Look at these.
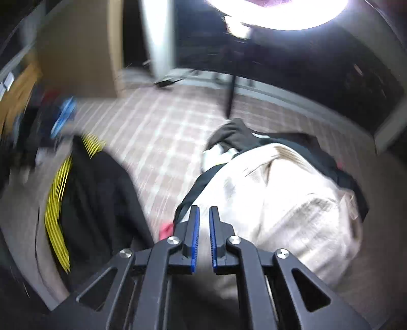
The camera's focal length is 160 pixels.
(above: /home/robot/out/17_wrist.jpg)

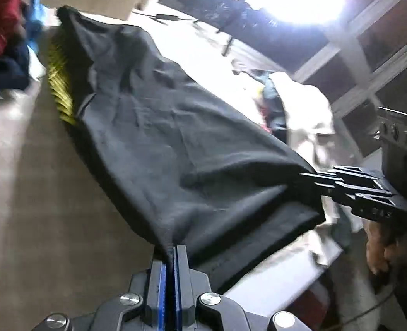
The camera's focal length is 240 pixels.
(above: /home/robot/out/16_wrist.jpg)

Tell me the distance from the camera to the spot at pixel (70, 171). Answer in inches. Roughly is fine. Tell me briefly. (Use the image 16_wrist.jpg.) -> Approximately 8 inches.
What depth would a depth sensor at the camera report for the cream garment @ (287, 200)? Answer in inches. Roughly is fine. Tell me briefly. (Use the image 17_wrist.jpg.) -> 4 inches.
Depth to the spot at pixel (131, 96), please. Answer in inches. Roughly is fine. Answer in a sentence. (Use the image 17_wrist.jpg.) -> The depth is 16 inches.
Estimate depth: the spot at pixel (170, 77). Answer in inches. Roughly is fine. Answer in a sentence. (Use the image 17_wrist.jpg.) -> The camera is 18 inches from the spot at pixel (170, 77).
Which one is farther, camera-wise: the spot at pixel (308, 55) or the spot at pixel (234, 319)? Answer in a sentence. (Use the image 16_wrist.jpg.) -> I think the spot at pixel (308, 55).
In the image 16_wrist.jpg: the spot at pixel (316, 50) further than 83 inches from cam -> no
